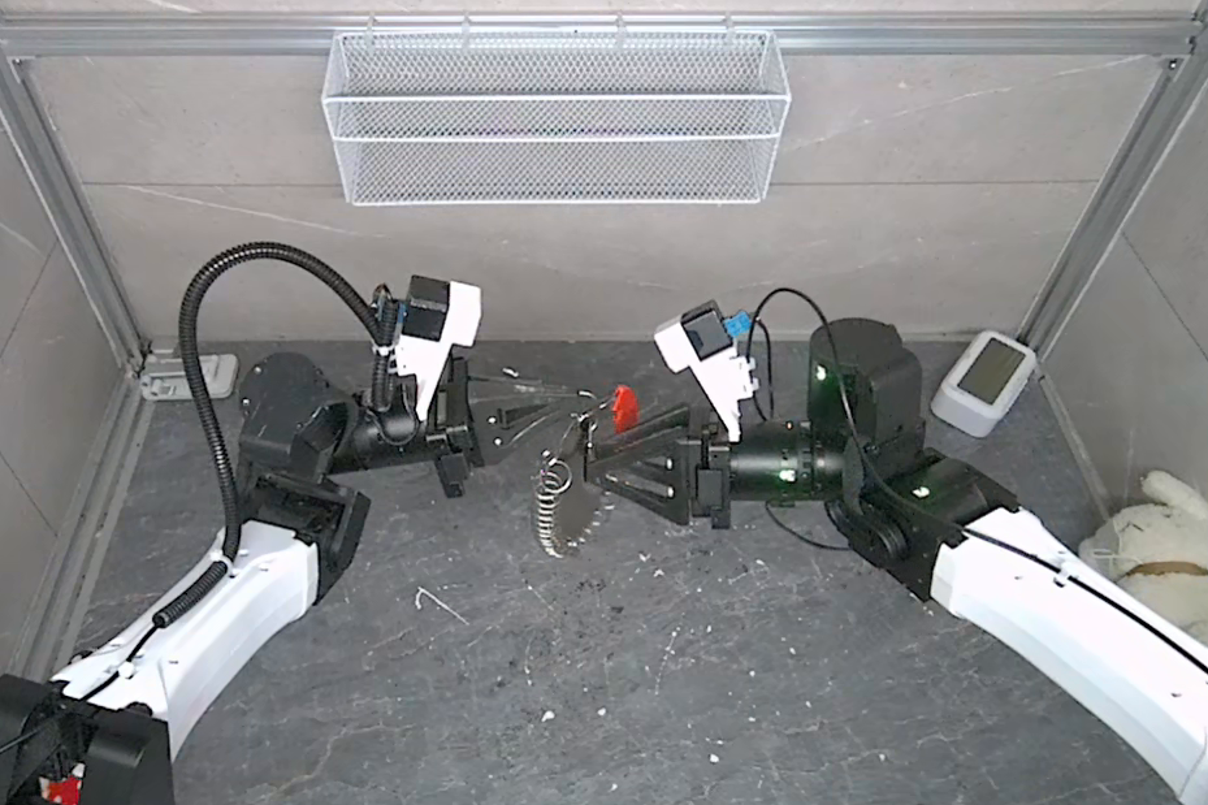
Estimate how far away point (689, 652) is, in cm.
95.8
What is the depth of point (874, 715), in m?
0.918
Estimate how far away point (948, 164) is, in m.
1.072
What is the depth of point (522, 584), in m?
1.010
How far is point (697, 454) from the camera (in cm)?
63.9
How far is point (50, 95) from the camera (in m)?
1.006
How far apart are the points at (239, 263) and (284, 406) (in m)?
0.095
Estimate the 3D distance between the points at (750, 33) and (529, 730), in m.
0.707
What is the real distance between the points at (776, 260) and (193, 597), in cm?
85.9
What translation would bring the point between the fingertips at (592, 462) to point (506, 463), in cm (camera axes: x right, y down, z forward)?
-6.3, 0.0, -2.0
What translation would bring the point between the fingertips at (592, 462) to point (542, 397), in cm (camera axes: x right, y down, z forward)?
-3.7, -4.7, -4.7
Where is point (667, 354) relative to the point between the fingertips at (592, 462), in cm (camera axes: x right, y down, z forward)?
4.9, -7.6, -5.2
